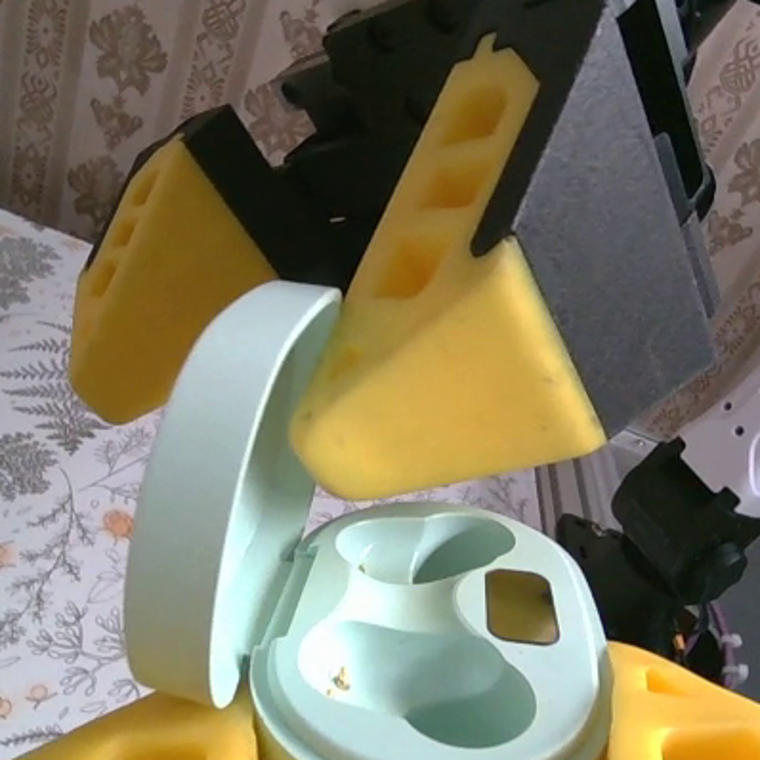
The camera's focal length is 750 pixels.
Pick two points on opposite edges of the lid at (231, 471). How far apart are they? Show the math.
Physical span ≈ 4.4 cm
Opposite edges: (176, 695), (279, 281)
Span in pixels = sqrt((279 - 176)^2 + (695 - 281)^2) = 427 px
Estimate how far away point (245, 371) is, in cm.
7.0
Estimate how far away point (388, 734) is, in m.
0.06
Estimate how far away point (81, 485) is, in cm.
45.7
